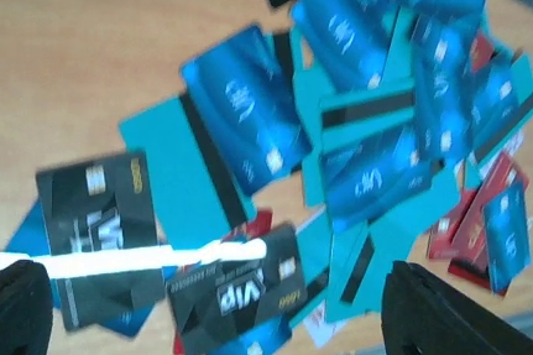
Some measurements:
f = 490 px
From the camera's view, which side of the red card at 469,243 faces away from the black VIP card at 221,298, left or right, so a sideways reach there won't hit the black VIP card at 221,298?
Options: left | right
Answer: right
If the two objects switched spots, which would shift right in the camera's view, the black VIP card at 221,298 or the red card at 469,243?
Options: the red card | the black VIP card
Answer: the black VIP card
